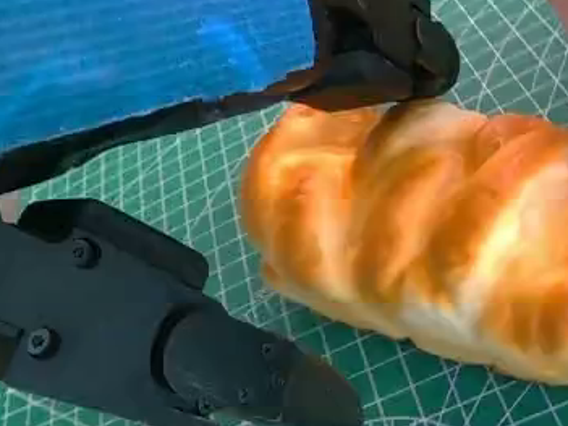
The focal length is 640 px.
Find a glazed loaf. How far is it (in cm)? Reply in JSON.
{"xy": [470, 235], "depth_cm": 13.8}
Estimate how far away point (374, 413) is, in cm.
16.2
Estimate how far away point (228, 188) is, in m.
0.236
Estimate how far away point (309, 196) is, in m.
0.160
